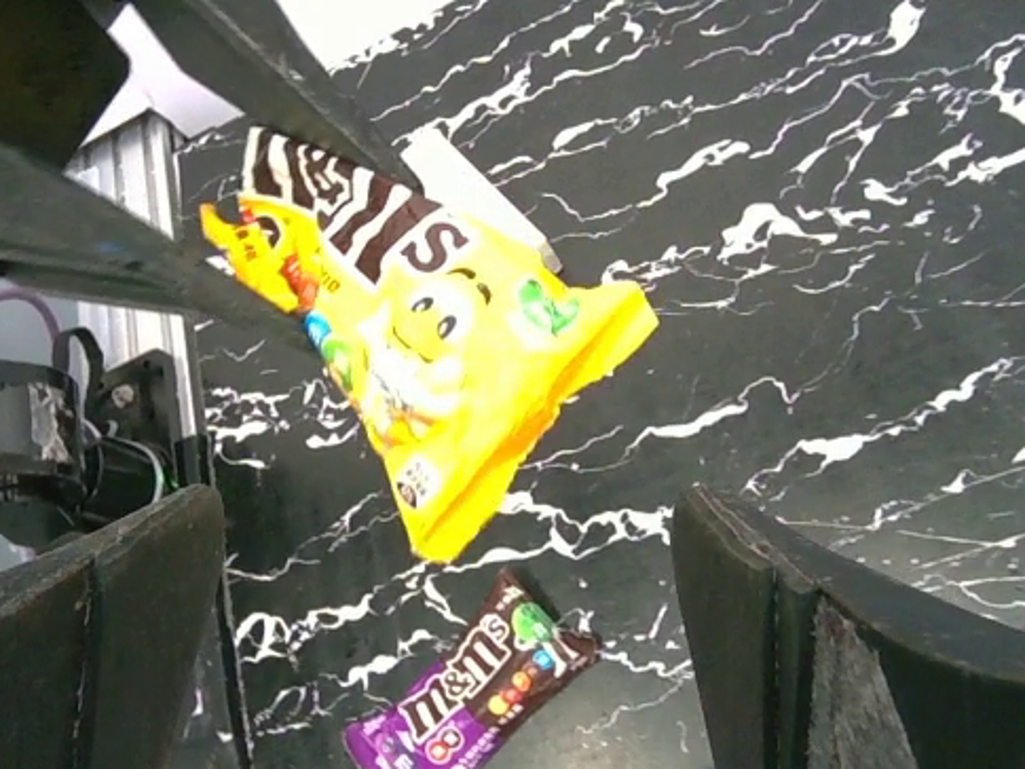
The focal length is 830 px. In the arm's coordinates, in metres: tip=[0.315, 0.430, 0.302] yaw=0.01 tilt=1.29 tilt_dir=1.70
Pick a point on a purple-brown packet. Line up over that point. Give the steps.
Purple-brown packet: pixel (423, 746)
Spot straight below the gripper: (454, 504)
Gap right in the image ≈ -0.124 m
Gap up in the image ≈ -0.043 m
Image right, in the arm's axes = (cos(yaw), sin(yaw)) = (cos(0.01), sin(0.01)) = (1.000, 0.010)
Image up, in the arm's axes = (-sin(yaw), cos(yaw)) = (-0.010, 1.000)
Move = gap right · image right + gap up · image up = -0.124 · (1.000, 0.010) + (-0.043) · (-0.010, 1.000) = (-0.124, -0.044) m
New position = tip + move = (0.315, 0.430) + (-0.124, -0.044) = (0.191, 0.386) m
Distance to move = √((-0.124)² + (-0.044)²) = 0.132 m
Lined up before moving (within 0.02 m)? 0.132 ≥ 0.02, so no
